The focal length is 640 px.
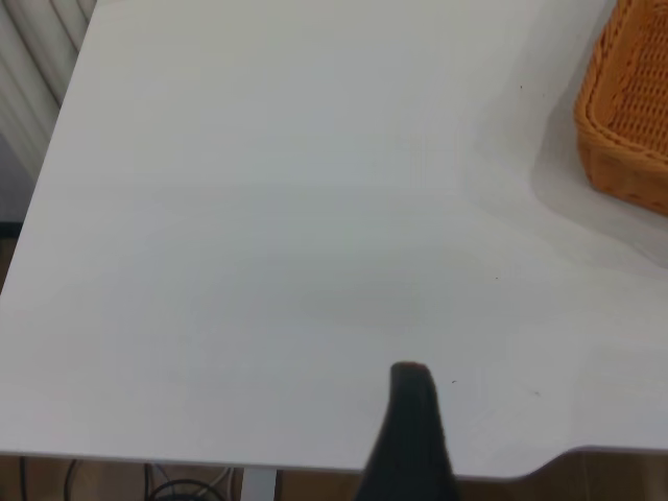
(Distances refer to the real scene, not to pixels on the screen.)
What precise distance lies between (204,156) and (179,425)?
0.24 meters

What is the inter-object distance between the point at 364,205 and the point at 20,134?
372mm

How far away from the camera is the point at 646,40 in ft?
1.99

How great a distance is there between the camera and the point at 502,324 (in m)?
0.51

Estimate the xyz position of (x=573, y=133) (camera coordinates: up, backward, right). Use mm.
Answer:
(116, -596, 215)

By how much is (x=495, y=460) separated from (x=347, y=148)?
0.976ft

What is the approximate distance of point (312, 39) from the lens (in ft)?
2.14

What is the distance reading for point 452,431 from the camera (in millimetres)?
470

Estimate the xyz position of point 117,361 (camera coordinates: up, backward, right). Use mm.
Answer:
(-80, -496, -172)

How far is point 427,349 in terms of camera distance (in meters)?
0.50

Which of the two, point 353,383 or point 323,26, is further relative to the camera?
point 323,26

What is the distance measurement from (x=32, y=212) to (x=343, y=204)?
0.884 ft

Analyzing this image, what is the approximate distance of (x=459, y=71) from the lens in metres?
0.63

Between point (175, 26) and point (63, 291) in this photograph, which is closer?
point (63, 291)

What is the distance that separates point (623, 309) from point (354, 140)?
0.895 feet

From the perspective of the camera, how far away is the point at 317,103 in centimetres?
61.4

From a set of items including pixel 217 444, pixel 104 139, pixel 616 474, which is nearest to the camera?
pixel 217 444

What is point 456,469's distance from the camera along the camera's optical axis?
0.46m

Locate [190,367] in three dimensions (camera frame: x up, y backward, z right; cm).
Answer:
(-8.5, -49.4, -11.6)

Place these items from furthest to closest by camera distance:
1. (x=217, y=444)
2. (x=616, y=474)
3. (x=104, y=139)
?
1. (x=616, y=474)
2. (x=104, y=139)
3. (x=217, y=444)

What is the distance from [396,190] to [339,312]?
0.13 m

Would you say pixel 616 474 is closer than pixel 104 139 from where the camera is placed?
No

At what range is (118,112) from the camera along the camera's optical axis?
0.61 meters
